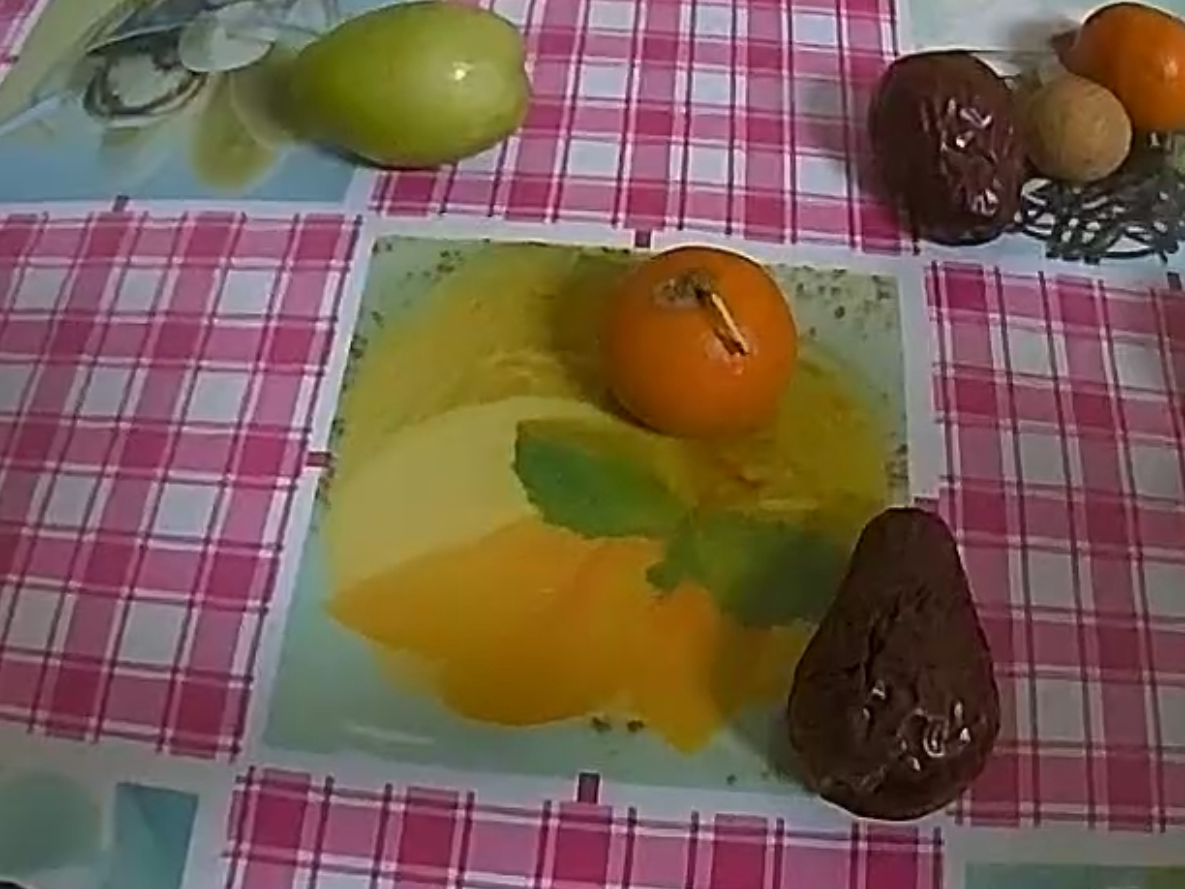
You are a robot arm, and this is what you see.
> width of the small orange at (701,328)?
~34 millimeters
> Can you tell me which is farther away, the dark brown avocado-shaped fruit at (895,686) or the small orange at (701,328)?
the small orange
> Roughly how far is the small orange at (701,328) from the dark brown avocado-shaped fruit at (895,686) in the actual scene?
~69 millimeters
